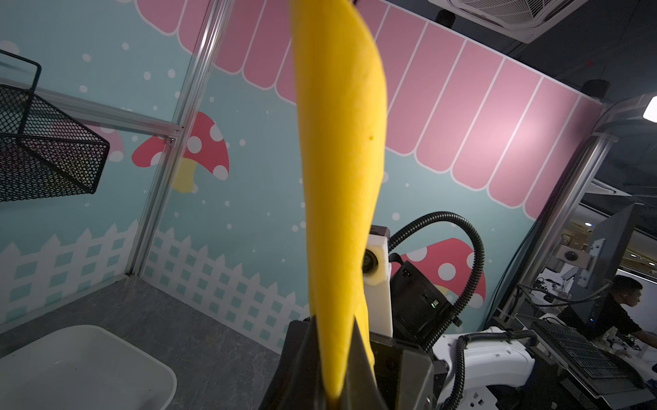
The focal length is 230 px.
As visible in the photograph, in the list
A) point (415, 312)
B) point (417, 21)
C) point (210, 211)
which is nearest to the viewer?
point (415, 312)

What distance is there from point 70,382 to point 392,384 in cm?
59.8

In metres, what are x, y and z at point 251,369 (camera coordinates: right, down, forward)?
(-0.206, 0.407, 0.581)

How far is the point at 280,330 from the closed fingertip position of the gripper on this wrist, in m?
0.712

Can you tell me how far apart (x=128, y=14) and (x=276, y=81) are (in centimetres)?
31.0

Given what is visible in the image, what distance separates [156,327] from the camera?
0.572 meters

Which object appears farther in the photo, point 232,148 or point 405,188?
point 232,148

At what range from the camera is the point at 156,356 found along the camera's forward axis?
20.17 inches

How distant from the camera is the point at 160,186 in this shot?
67.1 centimetres

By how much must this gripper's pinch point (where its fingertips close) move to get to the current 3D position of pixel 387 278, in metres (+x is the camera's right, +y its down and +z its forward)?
(0.043, 0.007, 0.084)

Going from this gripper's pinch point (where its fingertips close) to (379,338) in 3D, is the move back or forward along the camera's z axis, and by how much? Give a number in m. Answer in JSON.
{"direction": "forward", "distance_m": 0.085}

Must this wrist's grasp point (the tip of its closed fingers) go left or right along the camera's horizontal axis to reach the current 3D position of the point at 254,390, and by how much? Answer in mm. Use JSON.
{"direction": "left", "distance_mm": 185}

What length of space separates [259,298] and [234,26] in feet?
2.416

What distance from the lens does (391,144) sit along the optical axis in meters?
0.617

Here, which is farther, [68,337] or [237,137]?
[237,137]

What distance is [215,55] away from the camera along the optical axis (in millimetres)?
644

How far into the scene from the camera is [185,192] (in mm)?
693

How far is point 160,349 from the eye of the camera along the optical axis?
1.738 feet

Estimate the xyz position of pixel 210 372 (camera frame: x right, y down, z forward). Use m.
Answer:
(-0.284, 0.380, 0.532)

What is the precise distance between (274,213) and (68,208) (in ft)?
1.433

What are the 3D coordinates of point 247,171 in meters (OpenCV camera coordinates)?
(-0.247, -0.074, 0.667)

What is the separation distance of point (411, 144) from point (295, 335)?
21.81 inches

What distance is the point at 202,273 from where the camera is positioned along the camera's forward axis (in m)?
0.714

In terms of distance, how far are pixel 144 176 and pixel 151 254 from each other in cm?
24.6

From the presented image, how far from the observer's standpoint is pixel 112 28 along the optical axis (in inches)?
17.27

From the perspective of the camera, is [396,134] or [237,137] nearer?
[396,134]

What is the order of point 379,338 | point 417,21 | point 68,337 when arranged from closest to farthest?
1. point 379,338
2. point 68,337
3. point 417,21
